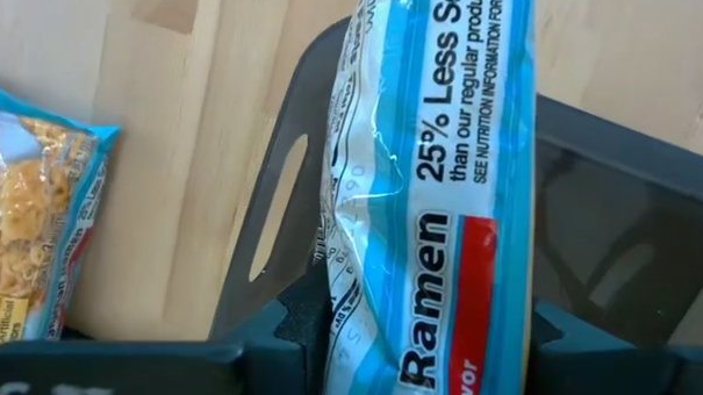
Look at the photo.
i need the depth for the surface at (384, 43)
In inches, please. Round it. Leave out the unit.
3
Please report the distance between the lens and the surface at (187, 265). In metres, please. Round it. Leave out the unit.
0.21
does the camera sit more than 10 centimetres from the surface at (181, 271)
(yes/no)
Yes.
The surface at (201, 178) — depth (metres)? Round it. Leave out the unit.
0.20
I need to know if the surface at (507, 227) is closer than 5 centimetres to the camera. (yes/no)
No.
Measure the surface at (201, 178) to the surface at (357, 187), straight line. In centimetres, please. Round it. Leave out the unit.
16
